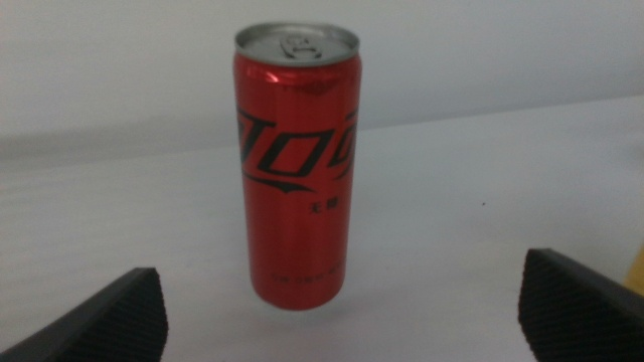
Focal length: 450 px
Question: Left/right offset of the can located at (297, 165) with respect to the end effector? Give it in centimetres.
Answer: left 1.5 centimetres

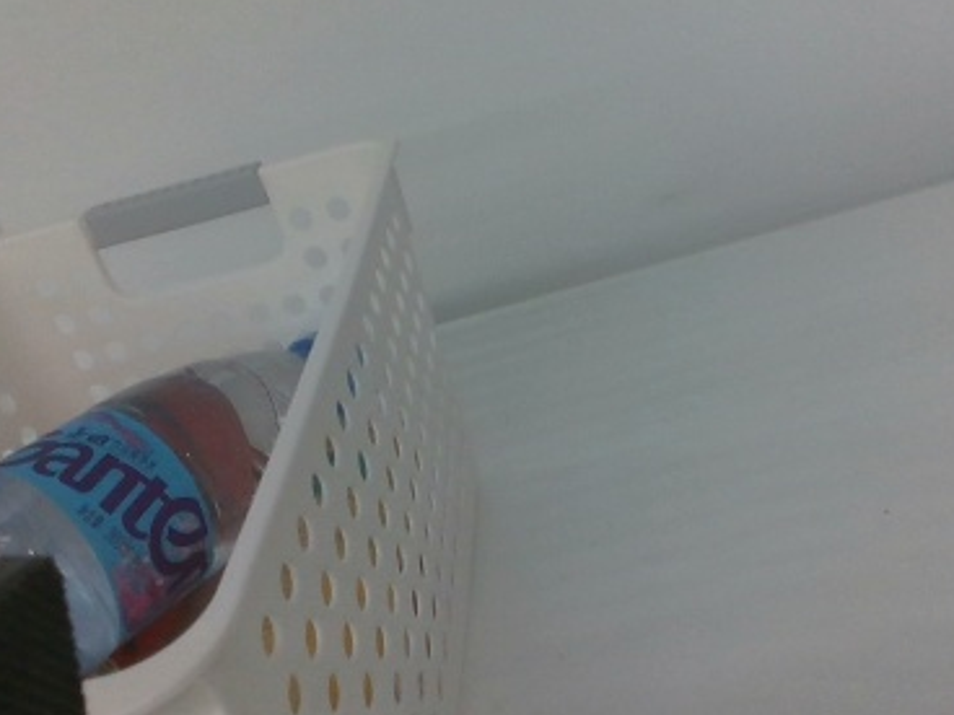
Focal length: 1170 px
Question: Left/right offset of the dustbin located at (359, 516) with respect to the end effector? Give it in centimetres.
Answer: left 3.6 centimetres

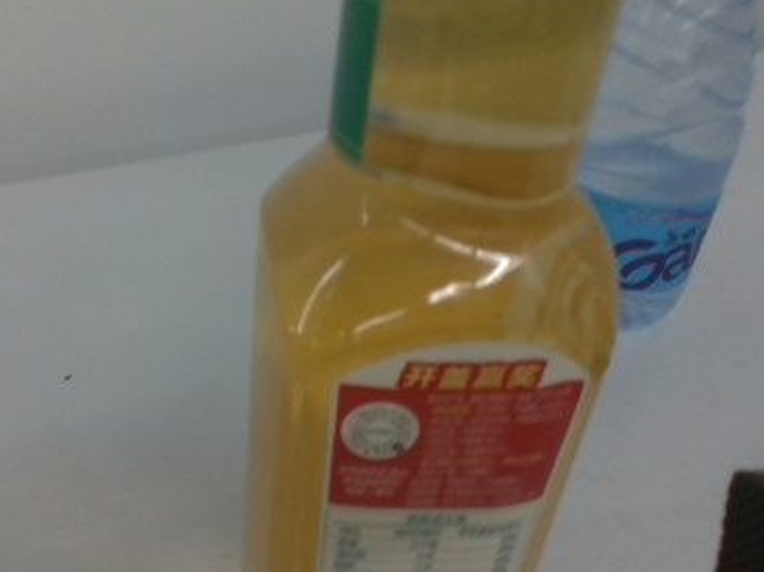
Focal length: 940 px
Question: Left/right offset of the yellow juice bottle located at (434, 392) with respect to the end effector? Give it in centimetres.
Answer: right 1.6 centimetres

